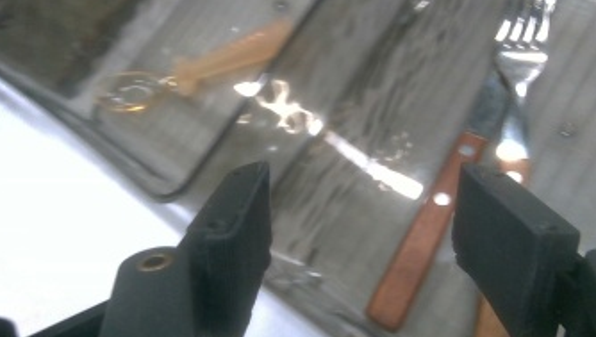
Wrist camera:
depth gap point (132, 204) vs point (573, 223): 7.4 centimetres
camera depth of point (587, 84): 18.0 centimetres
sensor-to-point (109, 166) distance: 25.3 centimetres
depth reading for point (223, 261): 7.0 centimetres
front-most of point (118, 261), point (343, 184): point (343, 184)
